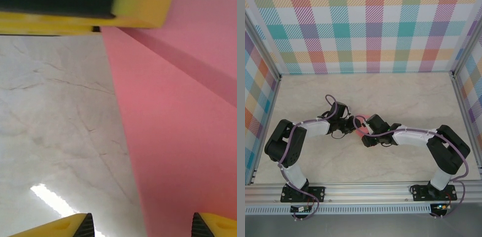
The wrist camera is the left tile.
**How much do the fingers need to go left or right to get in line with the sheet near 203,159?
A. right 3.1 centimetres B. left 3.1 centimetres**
A

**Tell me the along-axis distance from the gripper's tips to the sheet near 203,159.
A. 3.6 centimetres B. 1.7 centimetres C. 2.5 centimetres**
A

